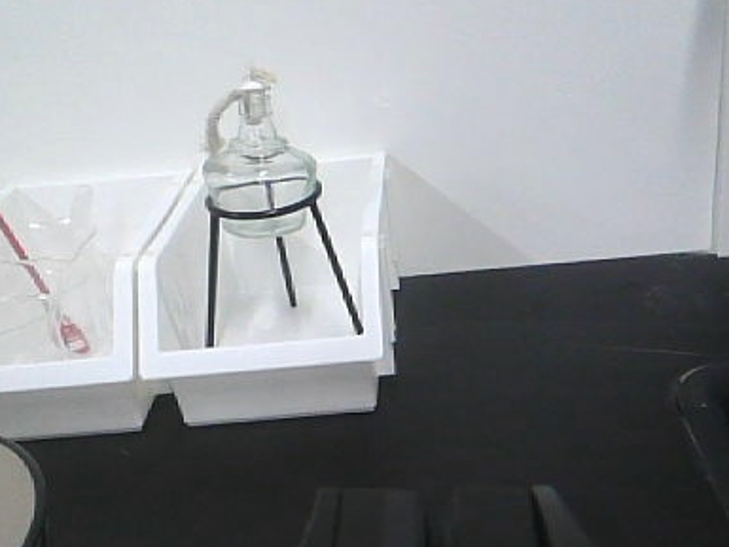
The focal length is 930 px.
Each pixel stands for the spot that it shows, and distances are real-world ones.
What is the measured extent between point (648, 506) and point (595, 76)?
0.36m

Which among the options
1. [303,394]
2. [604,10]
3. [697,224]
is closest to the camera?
[303,394]

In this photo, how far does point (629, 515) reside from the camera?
50.0 centimetres

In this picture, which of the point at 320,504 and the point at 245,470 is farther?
the point at 245,470

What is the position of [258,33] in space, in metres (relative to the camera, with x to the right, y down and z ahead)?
(-0.080, -0.183, 0.736)

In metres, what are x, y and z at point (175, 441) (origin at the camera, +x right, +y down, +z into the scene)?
(-0.123, 0.111, 0.623)

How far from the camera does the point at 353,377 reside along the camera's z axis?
0.61m

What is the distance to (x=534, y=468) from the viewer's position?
0.55m

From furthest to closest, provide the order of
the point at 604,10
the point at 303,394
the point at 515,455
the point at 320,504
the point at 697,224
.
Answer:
1. the point at 697,224
2. the point at 604,10
3. the point at 303,394
4. the point at 515,455
5. the point at 320,504

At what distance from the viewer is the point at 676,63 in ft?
2.37

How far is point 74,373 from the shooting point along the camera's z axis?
0.60 metres

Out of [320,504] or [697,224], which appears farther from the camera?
[697,224]

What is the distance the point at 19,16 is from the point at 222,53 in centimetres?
15.1

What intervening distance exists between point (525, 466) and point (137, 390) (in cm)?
25.8

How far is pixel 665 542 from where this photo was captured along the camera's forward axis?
0.48 metres

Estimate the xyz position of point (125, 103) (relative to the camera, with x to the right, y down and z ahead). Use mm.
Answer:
(-187, -133, 766)

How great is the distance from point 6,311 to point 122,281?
0.14 metres

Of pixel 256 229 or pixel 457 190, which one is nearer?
pixel 256 229

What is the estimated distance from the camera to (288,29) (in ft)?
2.40

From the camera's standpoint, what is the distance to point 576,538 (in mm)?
99

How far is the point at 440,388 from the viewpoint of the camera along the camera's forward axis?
2.099 ft

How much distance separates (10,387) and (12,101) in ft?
0.88

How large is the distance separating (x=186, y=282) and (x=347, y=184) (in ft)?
0.55
